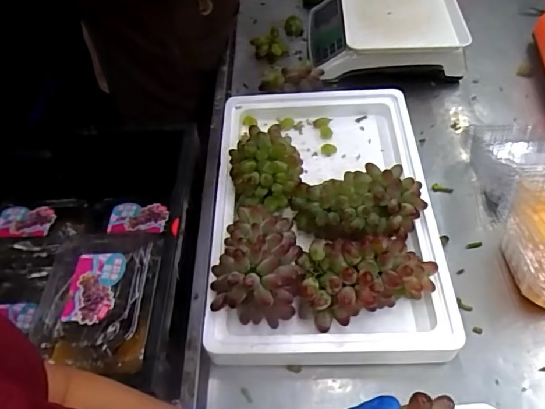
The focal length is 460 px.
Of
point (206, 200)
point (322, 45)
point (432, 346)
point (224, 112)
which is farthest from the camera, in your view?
point (322, 45)

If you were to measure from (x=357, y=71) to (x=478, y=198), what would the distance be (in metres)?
0.313

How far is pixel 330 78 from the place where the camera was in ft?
2.773

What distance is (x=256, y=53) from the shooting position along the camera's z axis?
0.923m

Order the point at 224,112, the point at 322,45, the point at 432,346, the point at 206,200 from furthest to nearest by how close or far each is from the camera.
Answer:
the point at 322,45 > the point at 224,112 > the point at 206,200 > the point at 432,346

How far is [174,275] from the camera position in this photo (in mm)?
552

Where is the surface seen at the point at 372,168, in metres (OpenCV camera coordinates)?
(0.131, -0.047, 0.599)

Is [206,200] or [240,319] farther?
[206,200]

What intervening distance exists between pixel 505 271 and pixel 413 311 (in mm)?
157

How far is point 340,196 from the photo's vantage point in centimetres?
58.2

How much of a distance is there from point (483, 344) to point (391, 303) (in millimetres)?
127

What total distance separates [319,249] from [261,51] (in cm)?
53.2

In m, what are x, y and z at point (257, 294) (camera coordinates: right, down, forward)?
(-0.017, 0.099, 0.500)

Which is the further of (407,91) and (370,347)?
(407,91)

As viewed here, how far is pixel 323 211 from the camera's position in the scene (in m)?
0.594

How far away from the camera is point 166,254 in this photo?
553 mm

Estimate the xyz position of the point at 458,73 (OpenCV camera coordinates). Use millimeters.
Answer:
(335, -237, 820)

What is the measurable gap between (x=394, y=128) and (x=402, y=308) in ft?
1.045

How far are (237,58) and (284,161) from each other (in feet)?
1.269

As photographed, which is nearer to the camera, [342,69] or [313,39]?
[342,69]

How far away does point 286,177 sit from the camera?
23.99 inches

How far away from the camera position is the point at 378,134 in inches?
29.31

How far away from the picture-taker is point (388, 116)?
0.760 metres
